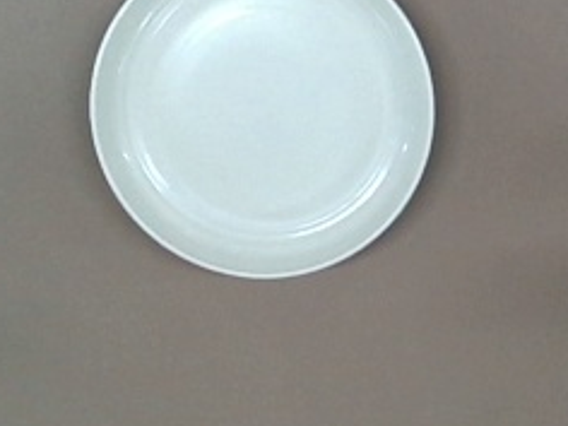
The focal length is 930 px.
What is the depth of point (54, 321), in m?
0.587
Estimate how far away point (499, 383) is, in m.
0.588
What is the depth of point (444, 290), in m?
0.578
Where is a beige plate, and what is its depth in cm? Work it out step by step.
Location: (263, 107)
Endpoints: (90, 108), (436, 108)
Span in the image = 436 - 90 = 346 px
Physical span ~ 20.0 cm
Depth = focal length * physical span / span in the image = 930 * 20.0 / 346 = 53.8 cm
